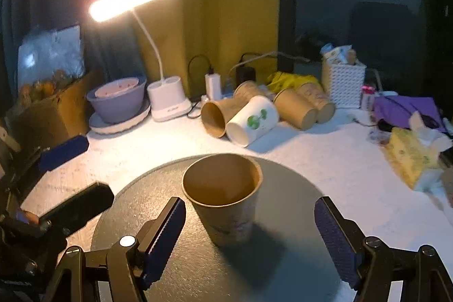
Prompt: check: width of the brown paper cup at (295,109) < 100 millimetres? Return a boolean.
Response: true

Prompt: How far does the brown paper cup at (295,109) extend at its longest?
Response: around 97 millimetres

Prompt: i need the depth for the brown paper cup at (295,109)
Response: around 404 millimetres

